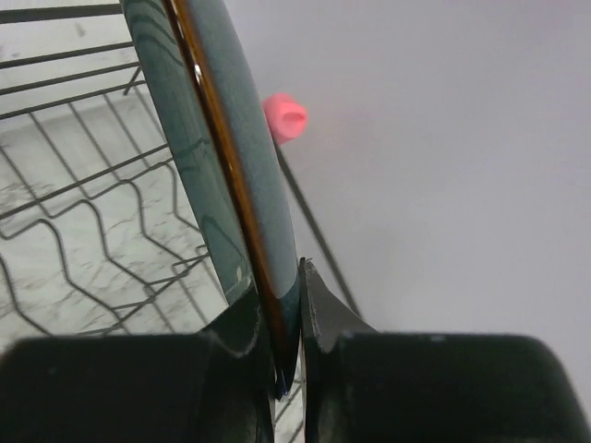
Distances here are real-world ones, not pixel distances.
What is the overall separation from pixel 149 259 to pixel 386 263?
226mm

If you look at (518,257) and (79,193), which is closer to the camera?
(518,257)

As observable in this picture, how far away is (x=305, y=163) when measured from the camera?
0.400 m

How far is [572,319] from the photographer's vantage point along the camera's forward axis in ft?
0.844

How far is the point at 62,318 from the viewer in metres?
0.277

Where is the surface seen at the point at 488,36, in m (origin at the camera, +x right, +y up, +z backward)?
(0.142, 0.135, -0.259)

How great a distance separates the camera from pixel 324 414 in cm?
6.2

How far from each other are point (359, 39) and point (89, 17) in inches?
9.78

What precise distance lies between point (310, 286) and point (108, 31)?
35.0 centimetres

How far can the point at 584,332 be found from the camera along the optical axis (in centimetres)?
25.4

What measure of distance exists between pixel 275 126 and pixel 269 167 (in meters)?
0.211

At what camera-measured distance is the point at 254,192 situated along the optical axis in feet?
0.329

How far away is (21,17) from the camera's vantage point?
28.9 centimetres

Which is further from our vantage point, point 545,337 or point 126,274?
point 126,274

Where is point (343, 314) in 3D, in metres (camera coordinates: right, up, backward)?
(0.013, -0.024, -0.093)

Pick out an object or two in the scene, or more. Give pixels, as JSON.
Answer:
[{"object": "teal plate", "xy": [203, 185]}]

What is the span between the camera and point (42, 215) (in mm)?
278

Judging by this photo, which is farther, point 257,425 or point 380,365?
point 257,425
